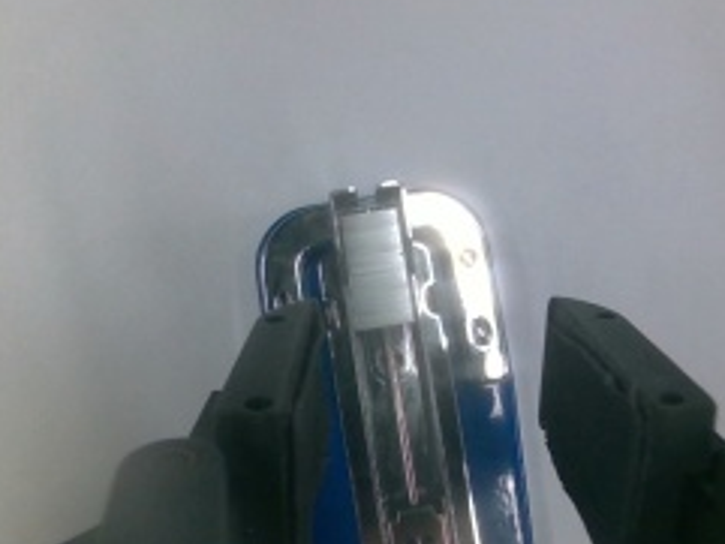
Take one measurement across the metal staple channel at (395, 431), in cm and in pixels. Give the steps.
Real span: about 2.1 cm
Edges: (356, 438), (454, 423)
Apparent span = sqrt((454 - 356)^2 + (438 - 423)^2) = 99 px
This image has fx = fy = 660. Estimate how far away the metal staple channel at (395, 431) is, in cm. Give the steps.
Distance from the camera = focal length * real span / apparent span = 660 * 2.1 / 99 = 14.0 cm
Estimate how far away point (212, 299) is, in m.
0.17
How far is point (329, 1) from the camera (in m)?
0.18
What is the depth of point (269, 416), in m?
0.07
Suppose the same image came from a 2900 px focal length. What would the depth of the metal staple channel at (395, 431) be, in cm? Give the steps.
Distance from the camera = focal length * real span / apparent span = 2900 * 2.1 / 99 = 61.5 cm
